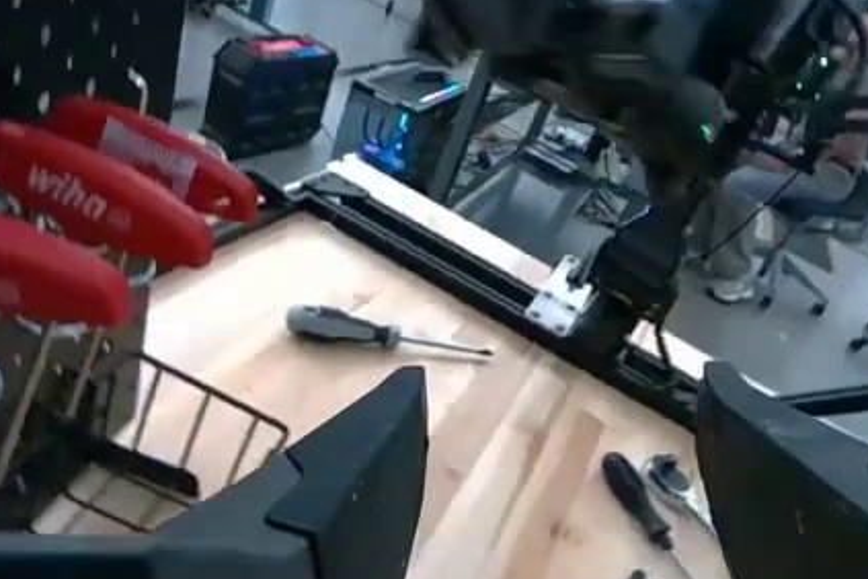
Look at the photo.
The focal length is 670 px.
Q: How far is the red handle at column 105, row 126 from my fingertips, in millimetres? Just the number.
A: 203
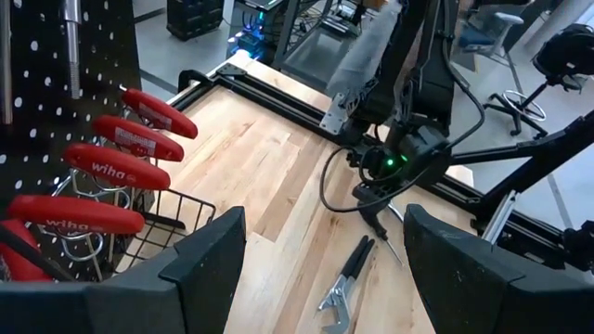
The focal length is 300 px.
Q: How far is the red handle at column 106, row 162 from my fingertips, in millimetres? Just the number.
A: 195
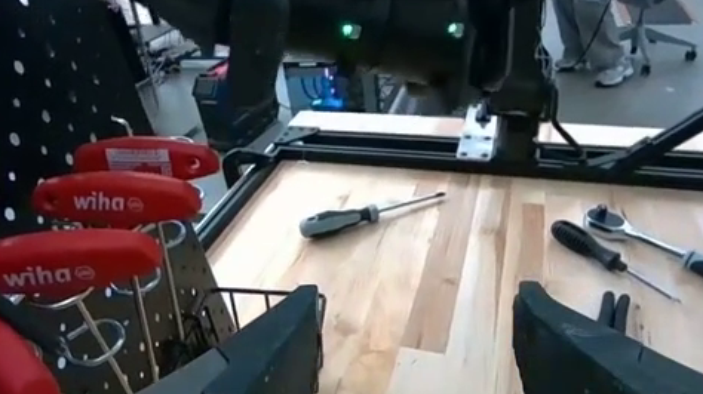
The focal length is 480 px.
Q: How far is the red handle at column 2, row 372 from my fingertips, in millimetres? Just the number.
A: 130
